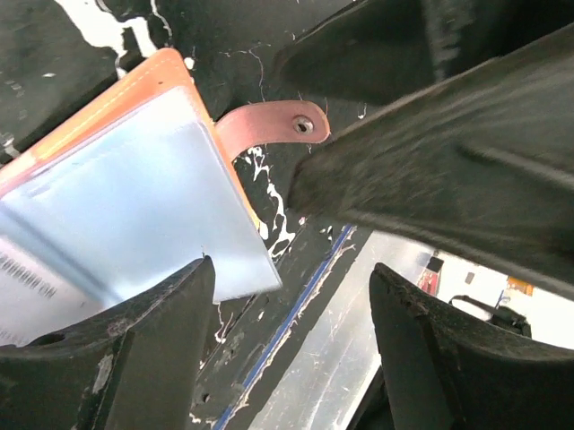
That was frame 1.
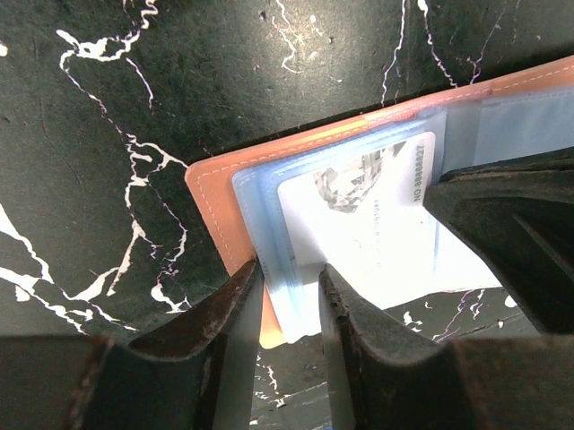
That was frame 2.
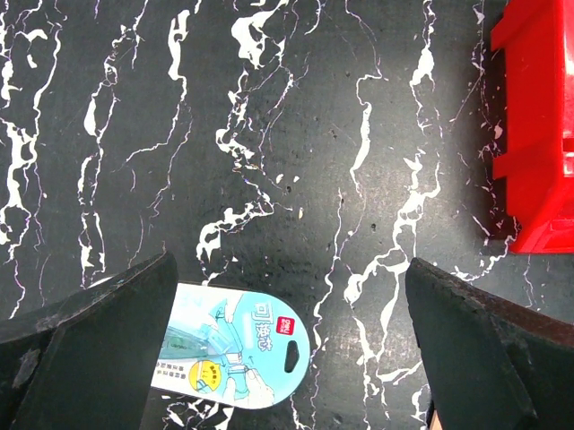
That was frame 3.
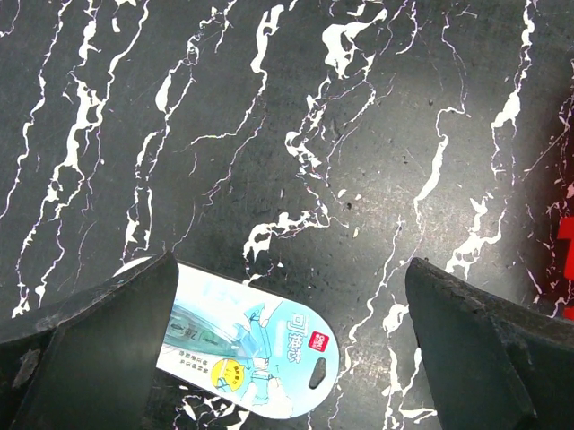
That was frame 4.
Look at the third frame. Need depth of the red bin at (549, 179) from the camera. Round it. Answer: Somewhere near 19 cm.
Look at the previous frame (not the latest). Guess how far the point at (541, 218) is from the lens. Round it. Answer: Looks like 20 cm.
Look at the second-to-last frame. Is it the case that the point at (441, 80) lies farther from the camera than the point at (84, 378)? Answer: Yes
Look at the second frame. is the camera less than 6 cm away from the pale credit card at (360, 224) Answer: No
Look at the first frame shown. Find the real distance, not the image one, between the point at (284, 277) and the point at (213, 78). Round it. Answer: That's roughly 16 cm.
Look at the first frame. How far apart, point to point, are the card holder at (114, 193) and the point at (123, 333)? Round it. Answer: Best guess: 7 cm.
